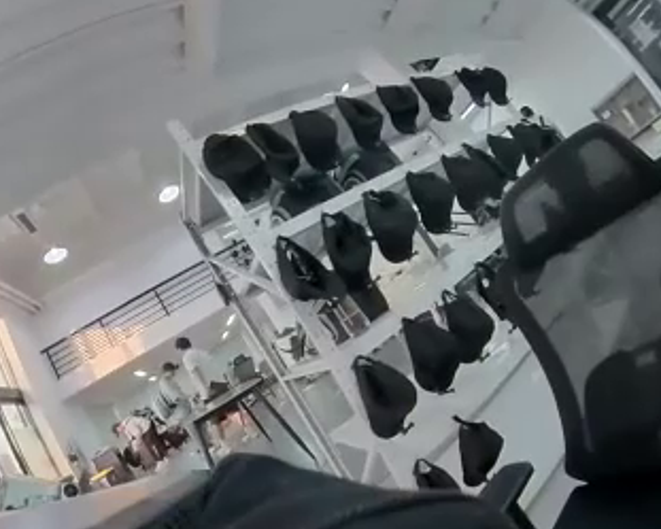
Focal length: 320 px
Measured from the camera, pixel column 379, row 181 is 126.3 centimeters away.
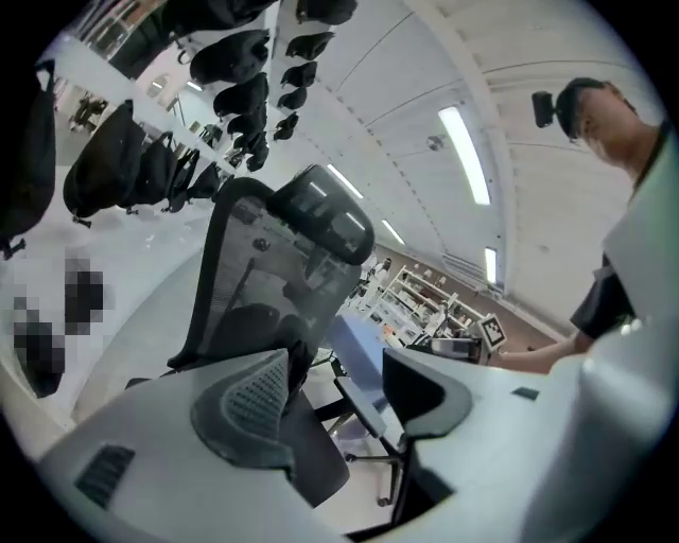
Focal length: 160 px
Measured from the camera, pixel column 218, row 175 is 68.7 centimeters away.
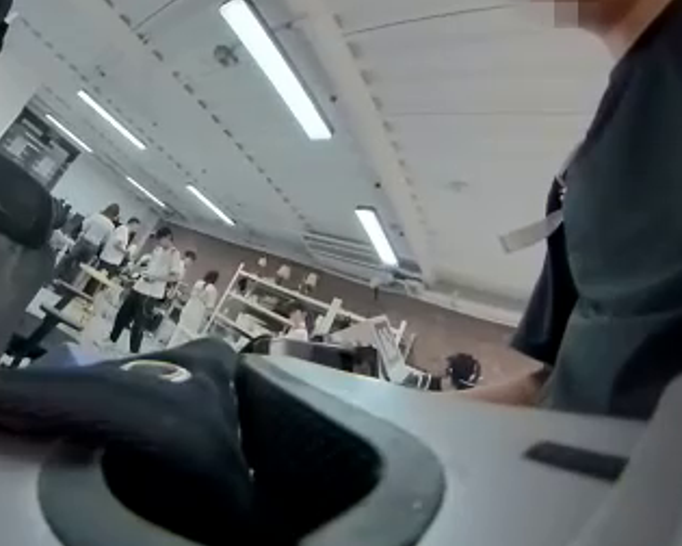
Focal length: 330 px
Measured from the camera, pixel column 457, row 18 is 151.5 centimeters away.
